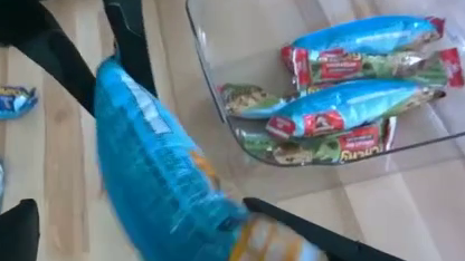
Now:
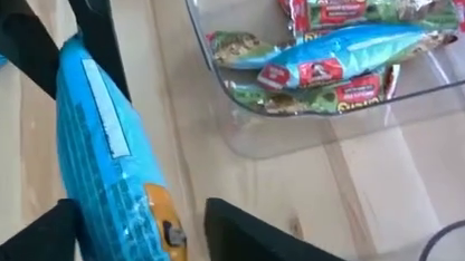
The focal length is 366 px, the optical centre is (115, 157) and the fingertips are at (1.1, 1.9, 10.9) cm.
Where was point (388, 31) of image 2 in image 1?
[384, 86]
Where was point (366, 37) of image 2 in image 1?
[363, 91]
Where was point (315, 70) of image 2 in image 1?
[319, 121]
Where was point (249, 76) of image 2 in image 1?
[258, 125]
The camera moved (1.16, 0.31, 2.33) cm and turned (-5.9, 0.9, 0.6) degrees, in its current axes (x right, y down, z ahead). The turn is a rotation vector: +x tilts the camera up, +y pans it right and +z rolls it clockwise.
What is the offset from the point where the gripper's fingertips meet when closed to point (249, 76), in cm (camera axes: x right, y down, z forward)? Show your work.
In image 1: (258, 125)
Lens distortion: small
With the camera's turn undone = (258, 125) rotated by (5.9, -0.9, -0.6) degrees = (253, 85)
Shift in y = 85 - 76 = 9 px, too small to triangulate
Estimated depth ≈ 29.0 cm
Right of the camera = (x - centre x) * depth / focal length = (249 - 115) * 29.0 / 366 = 10.6 cm
Down from the camera = (y - centre y) * depth / focal length = (76 - 157) * 29.0 / 366 = -6.4 cm
Offset = (right, down, depth) - fingertips = (10.6, -6.4, 29.0) - (1.1, 1.9, 10.9) = (9.5, -8.3, 18.1) cm
Between the fingers? no
